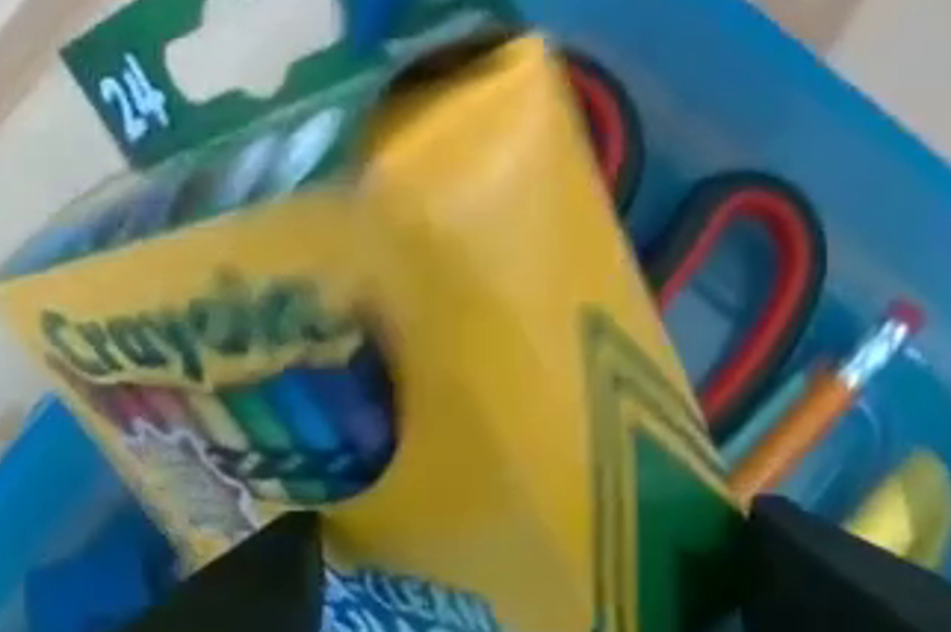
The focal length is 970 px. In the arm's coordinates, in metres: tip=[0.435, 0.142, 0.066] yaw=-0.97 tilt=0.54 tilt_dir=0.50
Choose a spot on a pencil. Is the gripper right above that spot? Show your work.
Pencil: at (846, 379)
Going straight down, the gripper lands at: (523, 555)
Error right in the image ≈ 0.067 m
Error up in the image ≈ 0.033 m
Image right, in the arm's axes = (cos(yaw), sin(yaw)) = (cos(-0.97), sin(-0.97)) = (0.565, -0.825)
Image up, in the arm's axes = (-sin(yaw), cos(yaw)) = (0.825, 0.565)
Move = error right × image right + error up × image up = 0.067 × (0.565, -0.825) + 0.033 × (0.825, 0.565) = (0.065, -0.037) m
New position = tip + move = (0.435, 0.142) + (0.065, -0.037) = (0.500, 0.105) m
Length of the move = √(0.065² + (-0.037)²) = 0.075 m
Lined up (within 0.02 m)? 0.075 ≥ 0.02, so no
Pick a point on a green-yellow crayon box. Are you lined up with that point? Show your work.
Green-yellow crayon box: at (364, 441)
Going straight down, the gripper lands at: (523, 555)
Error right in the image ≈ -0.018 m
Error up in the image ≈ 0.011 m
Image right, in the arm's axes = (cos(yaw), sin(yaw)) = (cos(-0.97), sin(-0.97)) = (0.565, -0.825)
Image up, in the arm's axes = (-sin(yaw), cos(yaw)) = (0.825, 0.565)
Move = error right × image right + error up × image up = -0.018 × (0.565, -0.825) + 0.011 × (0.825, 0.565) = (-0.001, 0.021) m
New position = tip + move = (0.435, 0.142) + (-0.001, 0.021) = (0.434, 0.163) m
Length of the move = √((-0.001)² + 0.021²) = 0.021 m
Lined up (within 0.02 m)? 0.021 ≥ 0.02, so no
